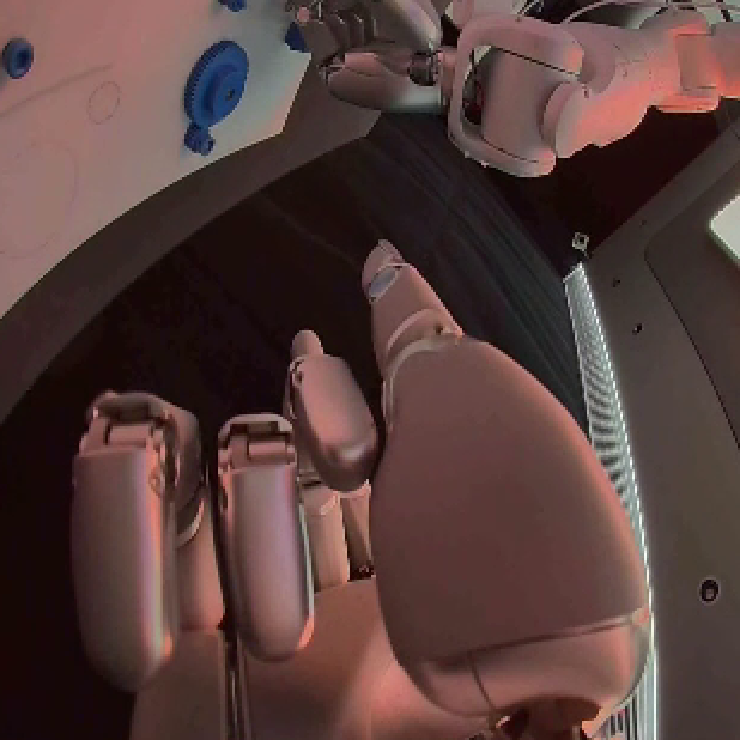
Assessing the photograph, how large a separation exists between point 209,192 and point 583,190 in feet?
9.880

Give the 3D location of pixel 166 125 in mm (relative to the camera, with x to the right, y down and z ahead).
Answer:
(-159, -151, 198)

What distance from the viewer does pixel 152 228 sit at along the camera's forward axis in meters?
0.269

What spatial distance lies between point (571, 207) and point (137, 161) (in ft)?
10.081

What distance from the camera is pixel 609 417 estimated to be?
1466 mm

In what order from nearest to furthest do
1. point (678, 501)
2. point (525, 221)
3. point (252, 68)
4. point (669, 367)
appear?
point (252, 68) → point (678, 501) → point (669, 367) → point (525, 221)

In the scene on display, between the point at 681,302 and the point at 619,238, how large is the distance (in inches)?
43.50

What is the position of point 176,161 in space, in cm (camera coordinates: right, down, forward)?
(-17.2, -14.6, 23.6)

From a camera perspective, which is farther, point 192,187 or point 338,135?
point 338,135

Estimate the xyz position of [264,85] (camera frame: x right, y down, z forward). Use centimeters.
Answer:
(-11.0, -22.9, 27.2)

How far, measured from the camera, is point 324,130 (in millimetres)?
502

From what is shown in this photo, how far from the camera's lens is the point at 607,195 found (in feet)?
7.266

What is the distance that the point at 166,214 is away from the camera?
0.280 m

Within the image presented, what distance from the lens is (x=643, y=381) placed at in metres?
1.370

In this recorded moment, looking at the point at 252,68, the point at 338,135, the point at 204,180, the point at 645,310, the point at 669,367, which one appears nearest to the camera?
the point at 252,68

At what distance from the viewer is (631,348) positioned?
1564 millimetres

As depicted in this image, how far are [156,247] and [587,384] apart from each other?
2.163 meters

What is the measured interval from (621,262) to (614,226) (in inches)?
18.92

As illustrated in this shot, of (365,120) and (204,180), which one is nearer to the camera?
(204,180)

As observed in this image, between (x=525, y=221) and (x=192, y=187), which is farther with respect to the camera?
(x=525, y=221)

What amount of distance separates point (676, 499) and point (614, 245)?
2034 mm

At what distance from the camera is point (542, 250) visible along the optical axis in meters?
2.562

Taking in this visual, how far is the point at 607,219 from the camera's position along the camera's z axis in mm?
2294
